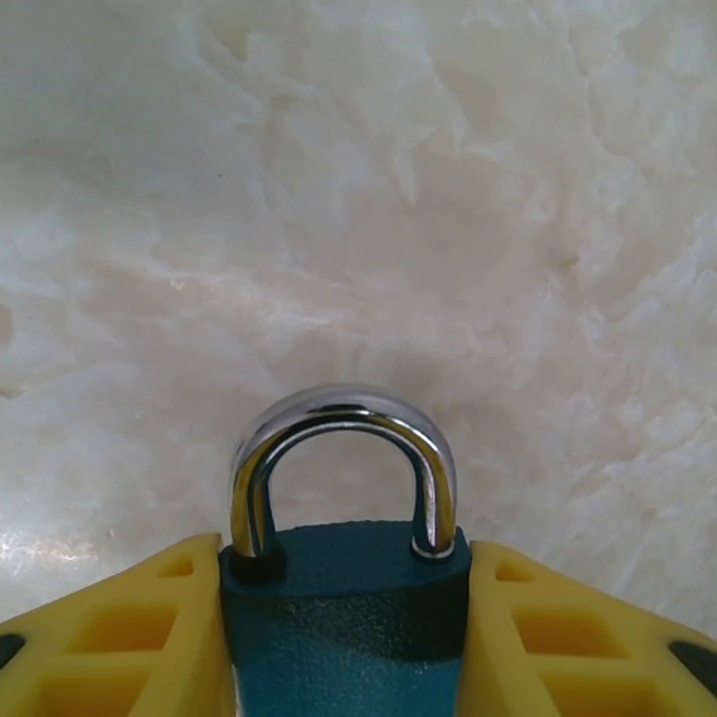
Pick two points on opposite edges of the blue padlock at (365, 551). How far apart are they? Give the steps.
Physical size ≈ 3.5 cm
Opposite edges: (224, 551), (468, 551)
Apparent size = 468 − 224 = 244 px
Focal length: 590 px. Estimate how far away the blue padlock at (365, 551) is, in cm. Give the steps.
Depth = focal length × physical size ÷ apparent size = 590 × 3.5 ÷ 244 = 8.5 cm
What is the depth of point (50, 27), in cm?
13.8
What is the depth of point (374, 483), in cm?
22.3
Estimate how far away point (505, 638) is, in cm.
6.5
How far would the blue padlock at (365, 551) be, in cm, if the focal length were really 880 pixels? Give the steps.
Depth = focal length × physical size ÷ apparent size = 880 × 3.5 ÷ 244 = 12.6 cm
